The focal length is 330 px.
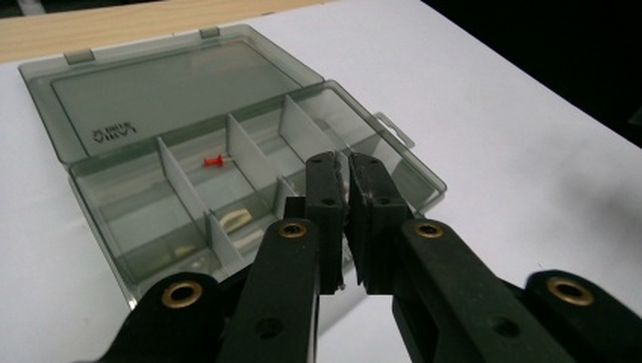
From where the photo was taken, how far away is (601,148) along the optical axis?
388 millimetres

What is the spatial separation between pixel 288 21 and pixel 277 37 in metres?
0.04

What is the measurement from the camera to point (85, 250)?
0.19 m

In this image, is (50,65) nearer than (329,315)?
No

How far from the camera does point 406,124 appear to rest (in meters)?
0.33

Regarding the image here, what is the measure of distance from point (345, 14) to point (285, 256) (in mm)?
438

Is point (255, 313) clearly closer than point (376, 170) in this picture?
Yes

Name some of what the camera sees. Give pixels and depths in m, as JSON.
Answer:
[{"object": "small red pushpin", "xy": [214, 161], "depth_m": 0.241}]

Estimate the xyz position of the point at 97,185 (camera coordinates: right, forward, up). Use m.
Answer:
(-0.135, 0.198, -0.003)

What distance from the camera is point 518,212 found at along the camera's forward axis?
0.951ft

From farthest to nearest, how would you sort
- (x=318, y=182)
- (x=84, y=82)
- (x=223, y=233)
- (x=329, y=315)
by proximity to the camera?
(x=84, y=82)
(x=329, y=315)
(x=223, y=233)
(x=318, y=182)

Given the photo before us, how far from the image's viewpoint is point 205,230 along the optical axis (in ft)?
0.62

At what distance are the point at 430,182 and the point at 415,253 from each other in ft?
0.57

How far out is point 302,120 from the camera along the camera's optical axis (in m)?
0.24

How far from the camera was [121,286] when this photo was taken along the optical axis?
0.493ft

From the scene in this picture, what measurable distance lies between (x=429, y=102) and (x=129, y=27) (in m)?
0.33

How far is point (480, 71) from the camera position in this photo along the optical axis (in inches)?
17.02

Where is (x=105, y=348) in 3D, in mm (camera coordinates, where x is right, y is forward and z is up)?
(-108, 164, -85)
